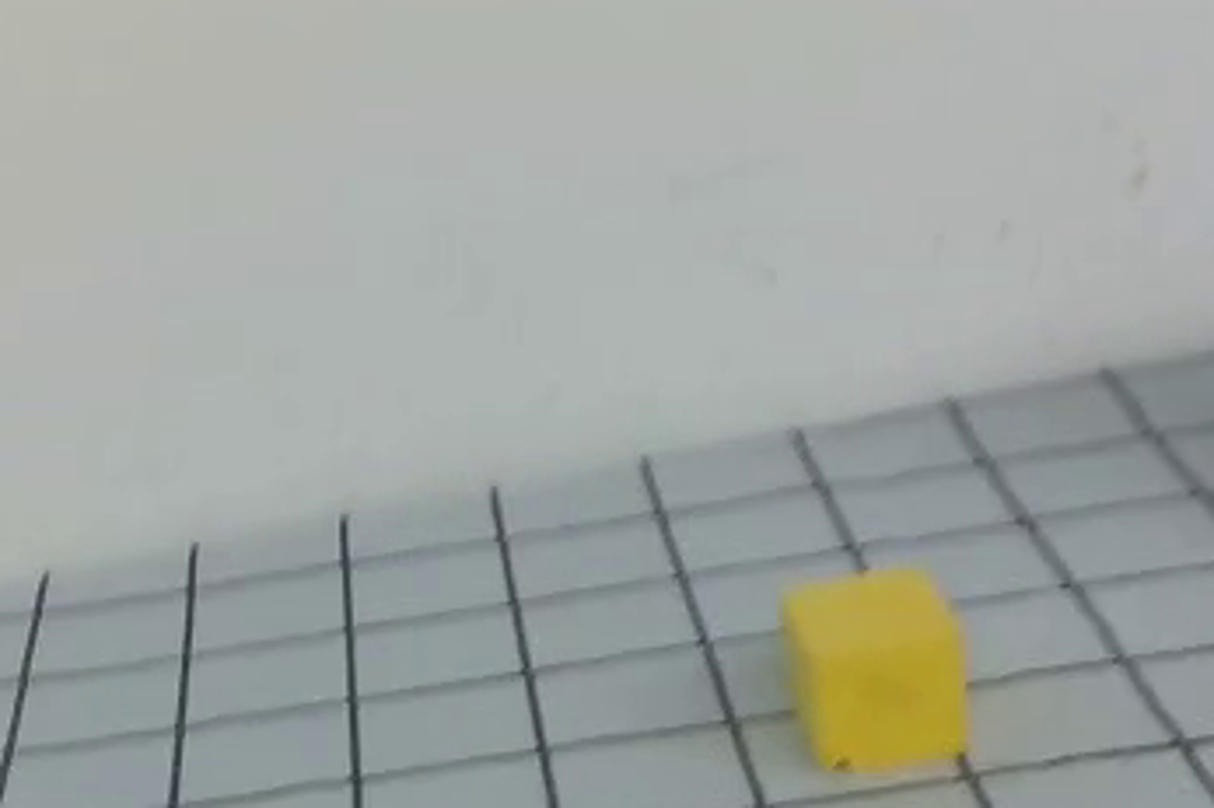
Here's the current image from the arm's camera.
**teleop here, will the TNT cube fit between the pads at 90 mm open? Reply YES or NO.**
Not in frame.

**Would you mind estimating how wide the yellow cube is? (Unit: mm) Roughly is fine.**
40

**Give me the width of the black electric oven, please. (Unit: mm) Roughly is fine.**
Black electric oven not visible.

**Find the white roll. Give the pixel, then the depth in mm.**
No white roll in this image.

